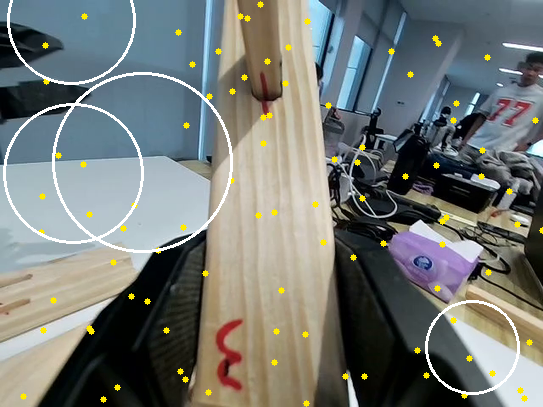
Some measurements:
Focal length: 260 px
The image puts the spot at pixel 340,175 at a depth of 65.7 centimetres.
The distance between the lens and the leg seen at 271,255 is 8.1 centimetres.
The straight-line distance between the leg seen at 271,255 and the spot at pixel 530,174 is 165.9 centimetres.
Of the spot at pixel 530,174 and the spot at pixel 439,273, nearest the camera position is the spot at pixel 439,273.
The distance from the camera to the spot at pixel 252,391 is 6.7 centimetres.
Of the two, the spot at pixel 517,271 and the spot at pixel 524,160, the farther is the spot at pixel 524,160.
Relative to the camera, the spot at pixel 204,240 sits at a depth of 8.4 centimetres.
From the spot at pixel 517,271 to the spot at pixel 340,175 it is 45.3 centimetres.
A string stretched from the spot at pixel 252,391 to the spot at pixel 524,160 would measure 169.2 centimetres.
